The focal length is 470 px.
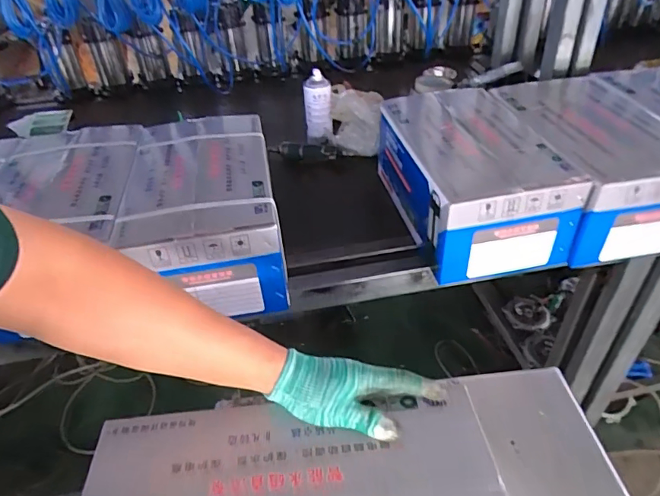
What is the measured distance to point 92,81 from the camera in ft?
4.64

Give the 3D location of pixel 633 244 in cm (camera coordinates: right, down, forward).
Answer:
(50.1, -0.6, 77.9)

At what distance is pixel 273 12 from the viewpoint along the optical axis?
1.34 metres

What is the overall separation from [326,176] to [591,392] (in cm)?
82.2

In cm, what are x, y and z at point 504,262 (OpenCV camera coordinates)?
(28.6, 2.4, 77.3)

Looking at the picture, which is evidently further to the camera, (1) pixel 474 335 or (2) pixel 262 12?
(1) pixel 474 335

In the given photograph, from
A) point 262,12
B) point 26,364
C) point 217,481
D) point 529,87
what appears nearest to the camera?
point 217,481

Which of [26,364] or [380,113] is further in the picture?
[26,364]

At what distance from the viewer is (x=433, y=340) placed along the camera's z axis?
1725 mm

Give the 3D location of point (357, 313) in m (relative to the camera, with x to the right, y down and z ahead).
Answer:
(0.104, 0.244, 1.771)

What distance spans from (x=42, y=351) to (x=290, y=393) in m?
0.52

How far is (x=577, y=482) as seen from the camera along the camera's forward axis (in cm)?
59.7

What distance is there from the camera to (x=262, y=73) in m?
1.48

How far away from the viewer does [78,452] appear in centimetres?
142.2

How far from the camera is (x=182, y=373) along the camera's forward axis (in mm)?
463

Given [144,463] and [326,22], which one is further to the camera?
[326,22]

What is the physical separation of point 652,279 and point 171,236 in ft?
3.00

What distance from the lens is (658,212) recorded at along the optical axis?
2.432 feet

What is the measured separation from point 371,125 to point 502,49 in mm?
452

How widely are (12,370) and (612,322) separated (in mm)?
1762

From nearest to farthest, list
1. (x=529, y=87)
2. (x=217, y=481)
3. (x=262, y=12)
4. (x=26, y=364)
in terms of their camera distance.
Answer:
(x=217, y=481)
(x=529, y=87)
(x=262, y=12)
(x=26, y=364)

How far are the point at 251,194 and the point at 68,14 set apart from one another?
76.0 cm

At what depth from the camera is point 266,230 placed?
65.6 cm
